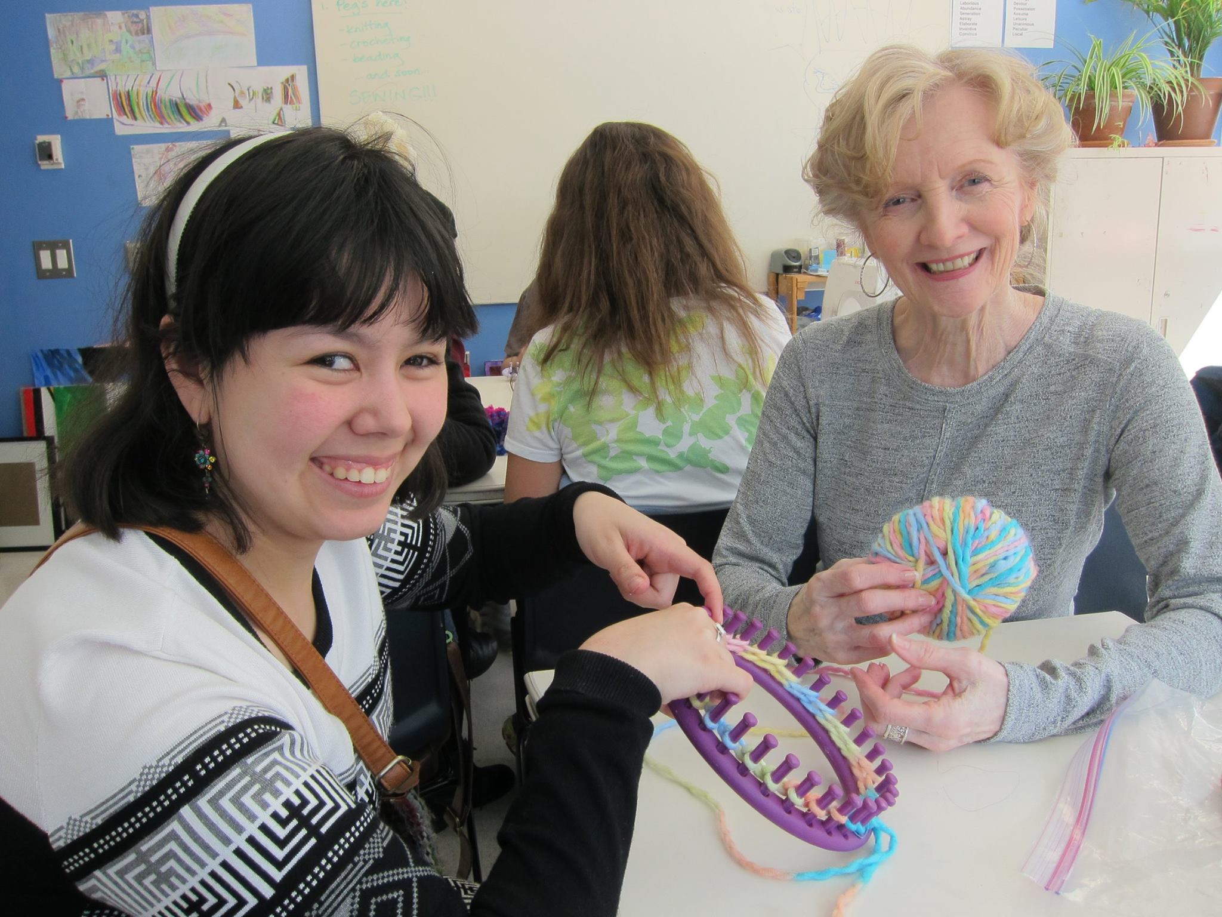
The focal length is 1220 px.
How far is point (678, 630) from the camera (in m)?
0.825
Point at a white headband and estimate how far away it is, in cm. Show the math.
Pixel: (194, 200)
Opposite edges: (165, 292), (257, 134)
Size in pixels = sqrt((257 - 165)**2 + (292 - 134)**2) = 183 px
Actual size ~ 12.3 cm
Distance = focal length * actual size / size in pixels = 1220 * 12.3 / 183 = 82.0 cm
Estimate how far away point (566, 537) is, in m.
1.121
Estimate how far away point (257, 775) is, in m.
0.698
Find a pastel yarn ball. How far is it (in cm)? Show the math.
Pixel: (962, 562)
Opposite edges: (897, 513), (1018, 604)
Size in pixels = sqrt((1018 - 897)**2 + (604 - 513)**2) = 151 px
Actual size ~ 11.9 cm
Distance = focal length * actual size / size in pixels = 1220 * 11.9 / 151 = 96.1 cm
